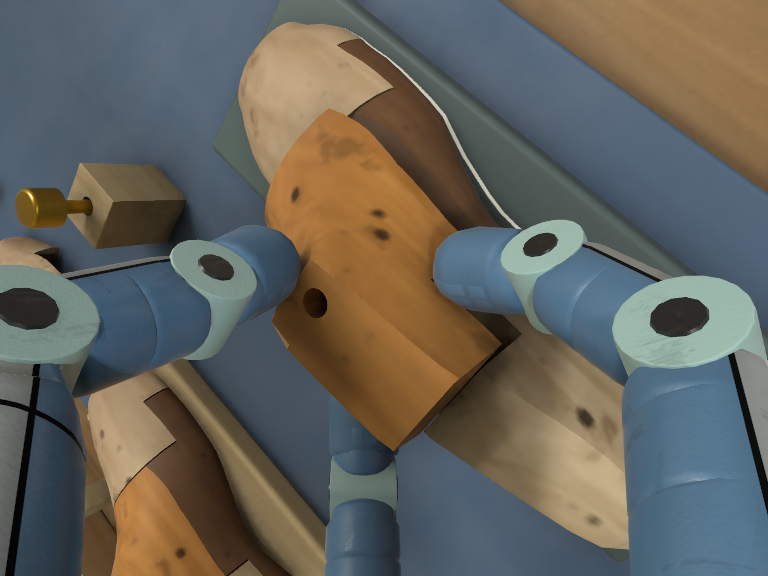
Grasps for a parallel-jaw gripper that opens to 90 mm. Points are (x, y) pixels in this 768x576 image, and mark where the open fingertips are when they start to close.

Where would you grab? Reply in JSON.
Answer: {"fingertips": [[90, 162], [100, 247]]}

